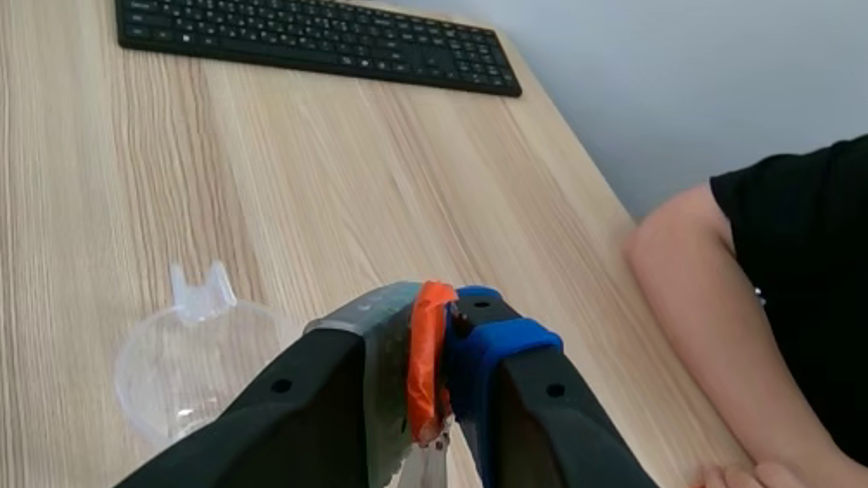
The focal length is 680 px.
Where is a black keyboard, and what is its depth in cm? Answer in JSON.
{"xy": [170, 12], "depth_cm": 62.0}
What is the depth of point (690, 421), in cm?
56.0
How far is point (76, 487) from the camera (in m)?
0.355
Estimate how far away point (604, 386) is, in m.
0.548
